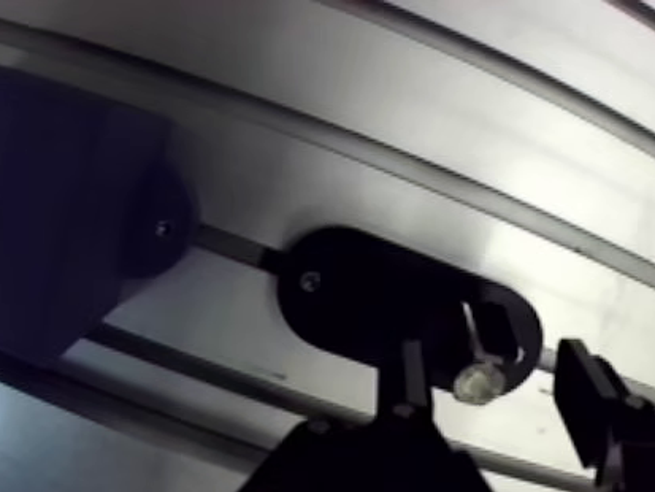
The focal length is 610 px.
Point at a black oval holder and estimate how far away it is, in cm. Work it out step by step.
Location: (351, 294)
Opposite edges: (280, 268), (539, 359)
Apparent size = √((539 - 280)² + (359 - 268)²) = 275 px
Real size ≈ 10.4 cm
Depth = focal length × real size / apparent size = 610 × 10.4 / 275 = 23.1 cm
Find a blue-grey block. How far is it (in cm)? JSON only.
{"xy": [34, 222], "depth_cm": 14.1}
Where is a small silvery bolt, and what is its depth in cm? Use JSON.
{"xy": [474, 380], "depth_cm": 18.6}
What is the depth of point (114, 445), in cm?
22.2
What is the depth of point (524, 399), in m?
0.247
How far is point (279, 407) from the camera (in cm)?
23.8
